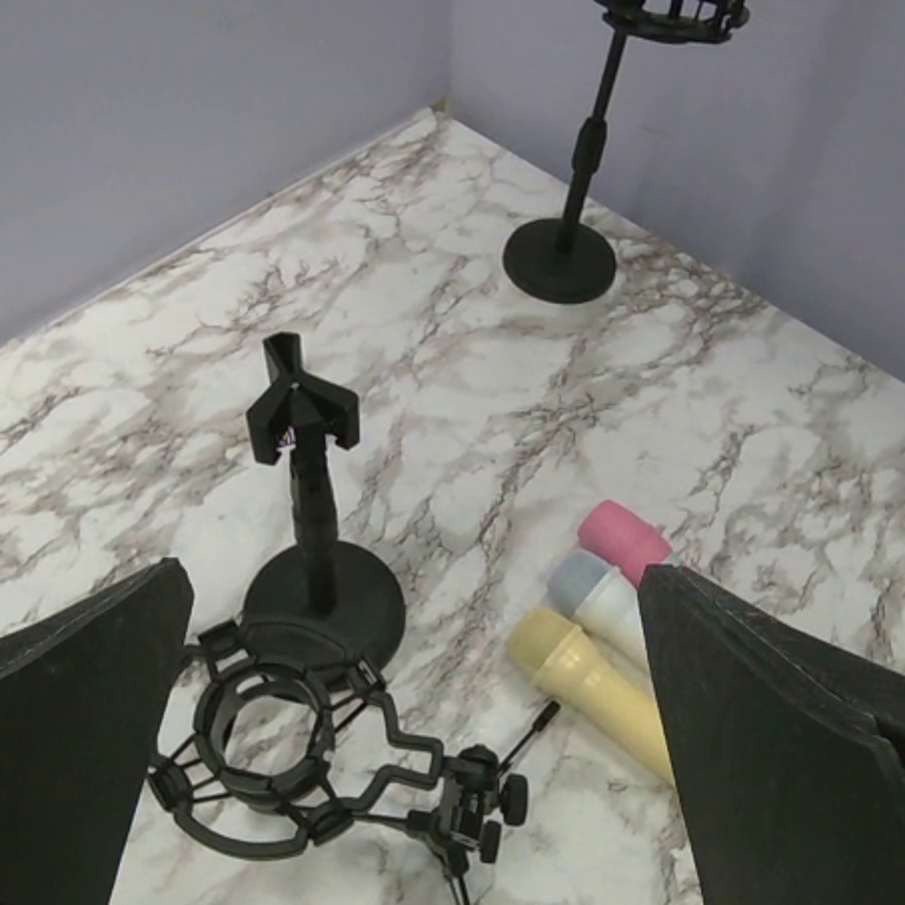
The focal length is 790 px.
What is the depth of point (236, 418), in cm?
62.8
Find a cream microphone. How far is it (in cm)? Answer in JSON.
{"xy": [552, 650], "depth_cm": 49.1}
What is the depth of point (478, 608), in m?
0.553
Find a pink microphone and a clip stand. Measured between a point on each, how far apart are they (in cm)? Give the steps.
Pink microphone: pixel (614, 534), depth: about 55.0 cm
Clip stand: pixel (324, 594), depth: about 50.1 cm
Offset in the image plane: about 19.8 cm
Depth offset = 55.0 - 50.1 = 4.9 cm
Straight-line distance = sqrt(offset in the image plane^2 + depth offset^2) = sqrt(19.8^2 + 4.9^2) = 20.4 cm
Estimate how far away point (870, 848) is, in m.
0.070
